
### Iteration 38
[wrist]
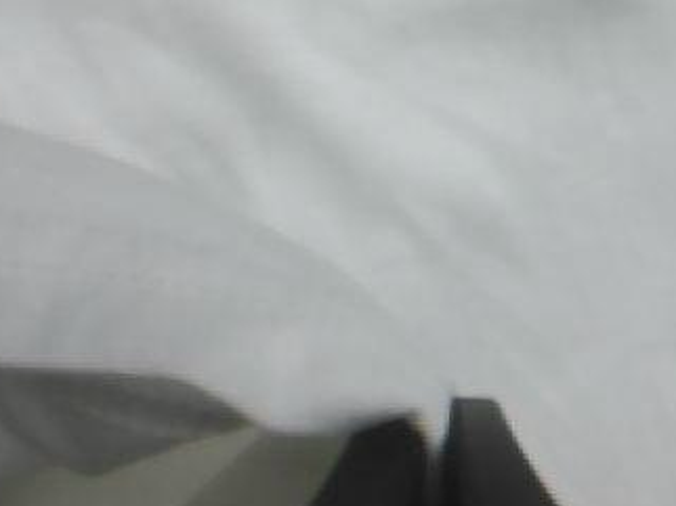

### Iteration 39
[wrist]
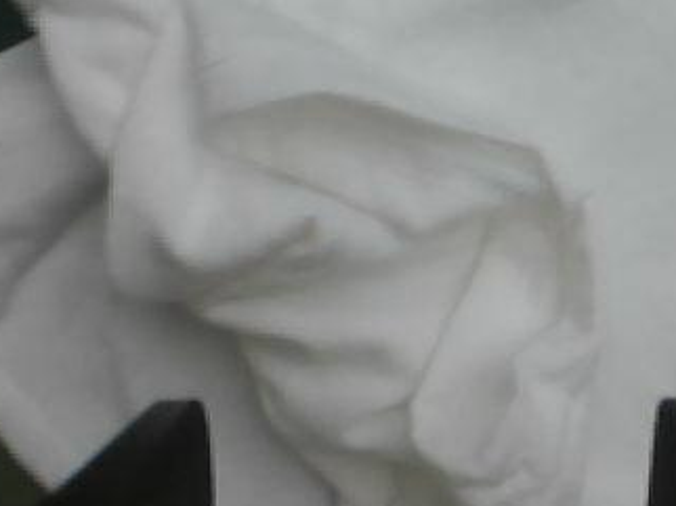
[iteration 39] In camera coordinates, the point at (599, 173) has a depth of 248 mm.
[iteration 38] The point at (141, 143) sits 178 mm from the camera.
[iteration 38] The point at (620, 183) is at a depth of 189 mm.
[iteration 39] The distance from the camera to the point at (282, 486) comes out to 260 mm.
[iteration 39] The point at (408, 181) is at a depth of 246 mm.
